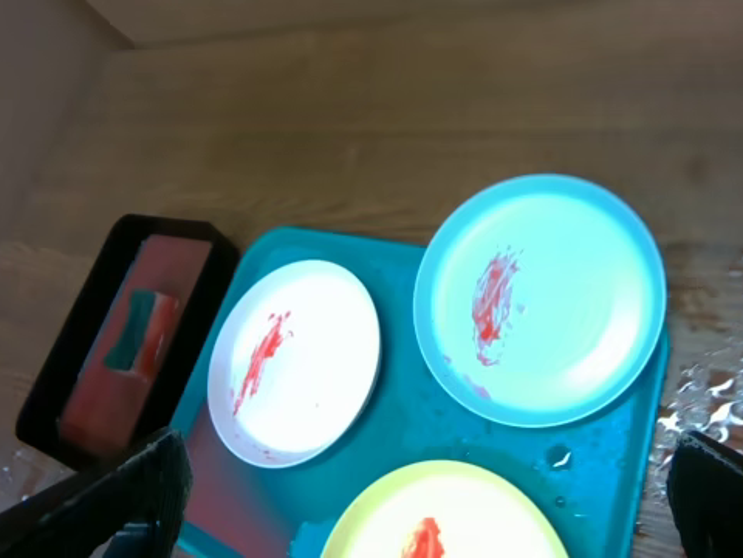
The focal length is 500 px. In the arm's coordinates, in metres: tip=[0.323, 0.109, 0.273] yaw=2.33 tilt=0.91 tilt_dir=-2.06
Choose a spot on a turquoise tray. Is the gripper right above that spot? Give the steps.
Turquoise tray: at (262, 512)
Where the gripper would land: (588, 490)
Error right in the picture ~ -0.268 m
Error up in the picture ~ -0.017 m
Picture right, in the arm's axes = (cos(yaw), sin(yaw)) = (cos(2.33), sin(2.33)) = (-0.688, 0.725)
Picture up, in the arm's axes = (-sin(yaw), cos(yaw)) = (-0.725, -0.688)
Move = error right * picture right + error up * picture up = -0.268 * (-0.688, 0.725) + (-0.017) * (-0.725, -0.688) = (0.197, -0.183) m
Goal = tip + move = (0.323, 0.109) + (0.197, -0.183) = (0.520, -0.074) m
Distance to move = sqrt(0.197**2 + (-0.183)**2) = 0.269 m
Lined up (within 0.02 m)? 0.269 >= 0.02, so no
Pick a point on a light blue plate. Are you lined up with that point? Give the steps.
Light blue plate: at (540, 285)
Where the gripper would land: (588, 490)
Error right in the picture ~ -0.017 m
Error up in the picture ~ 0.145 m
Picture right, in the arm's axes = (cos(yaw), sin(yaw)) = (cos(2.33), sin(2.33)) = (-0.688, 0.725)
Picture up, in the arm's axes = (-sin(yaw), cos(yaw)) = (-0.725, -0.688)
Move = error right * picture right + error up * picture up = -0.017 * (-0.688, 0.725) + 0.145 * (-0.725, -0.688) = (-0.093, -0.112) m
Goal = tip + move = (0.323, 0.109) + (-0.093, -0.112) = (0.230, -0.003) m
Distance to move = sqrt((-0.093)**2 + (-0.112)**2) = 0.146 m
Lined up (within 0.02 m)? 0.146 >= 0.02, so no
